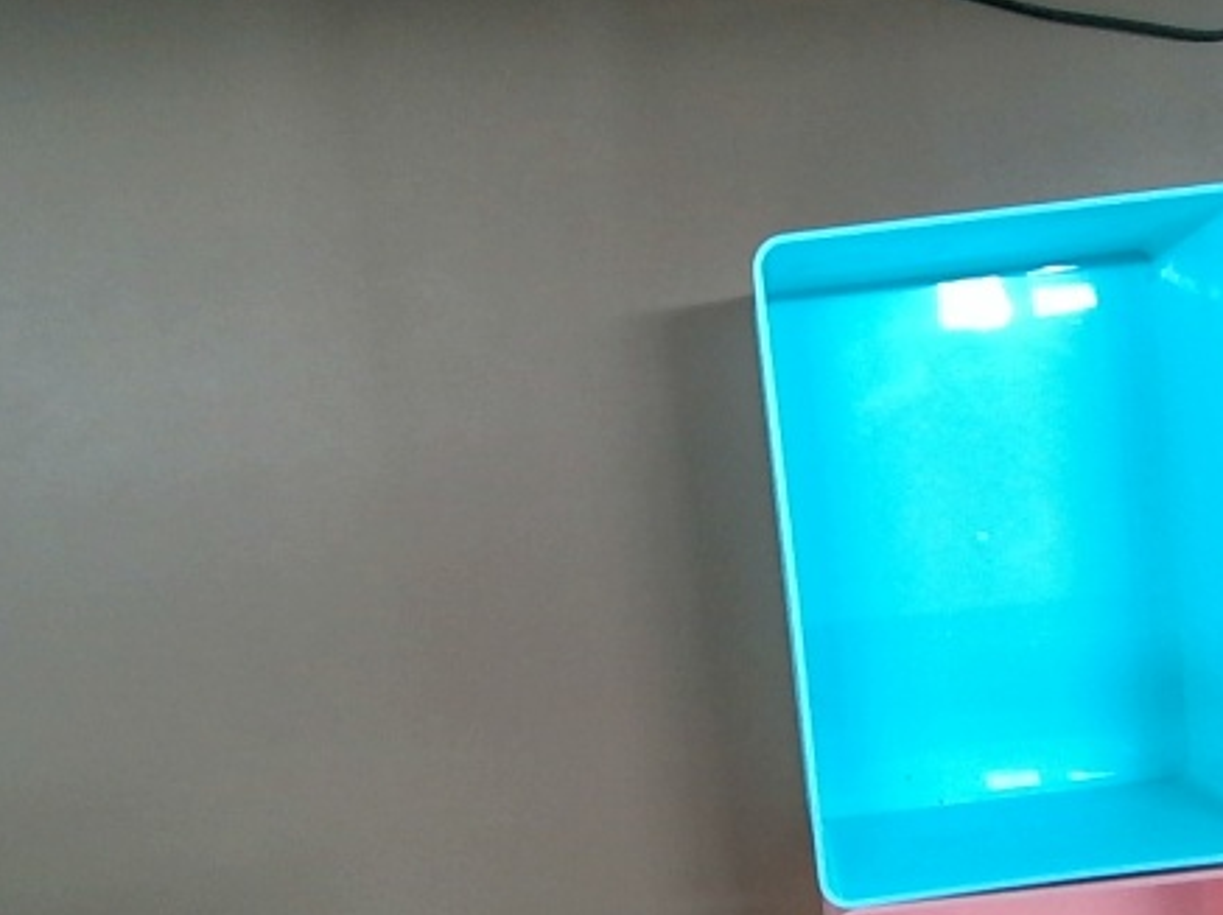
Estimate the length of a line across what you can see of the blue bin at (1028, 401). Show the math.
Physical span ~ 32.9 cm
Opposite edges: (1009, 210), (1079, 878)
Span in the image = sqrt((1079 - 1009)**2 + (878 - 210)**2) = 672 px
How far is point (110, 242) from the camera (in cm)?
59.7
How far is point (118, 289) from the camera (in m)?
0.60
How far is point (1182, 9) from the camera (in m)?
0.58
